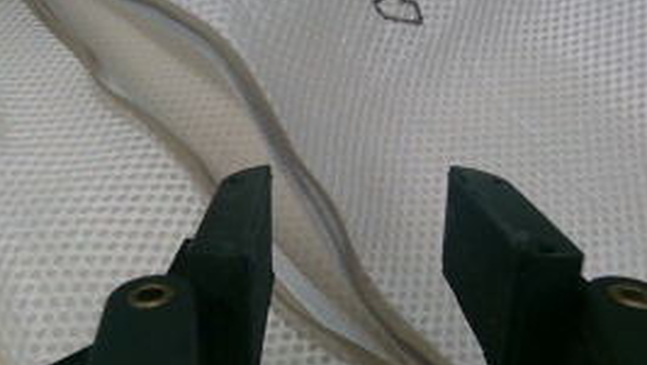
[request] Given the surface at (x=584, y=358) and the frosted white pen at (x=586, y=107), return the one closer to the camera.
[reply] I can't spot any frosted white pen.
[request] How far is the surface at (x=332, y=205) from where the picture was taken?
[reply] Estimated at 17.0cm.
